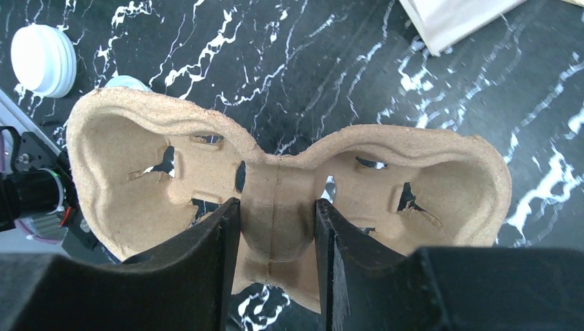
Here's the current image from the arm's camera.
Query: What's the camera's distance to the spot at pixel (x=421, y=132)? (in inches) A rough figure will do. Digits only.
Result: 5
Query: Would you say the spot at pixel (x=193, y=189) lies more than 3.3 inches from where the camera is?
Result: yes
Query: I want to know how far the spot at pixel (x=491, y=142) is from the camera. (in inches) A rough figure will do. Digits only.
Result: 9
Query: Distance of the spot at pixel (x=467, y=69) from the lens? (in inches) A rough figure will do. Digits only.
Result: 9
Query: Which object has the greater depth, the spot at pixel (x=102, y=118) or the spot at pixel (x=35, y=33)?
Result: spot at pixel (x=35, y=33)
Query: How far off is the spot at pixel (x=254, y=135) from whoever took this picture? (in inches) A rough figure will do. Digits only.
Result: 12
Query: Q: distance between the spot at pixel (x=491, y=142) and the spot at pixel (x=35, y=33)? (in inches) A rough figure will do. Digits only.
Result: 20
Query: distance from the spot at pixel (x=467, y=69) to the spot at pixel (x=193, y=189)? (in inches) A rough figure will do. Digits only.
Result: 9
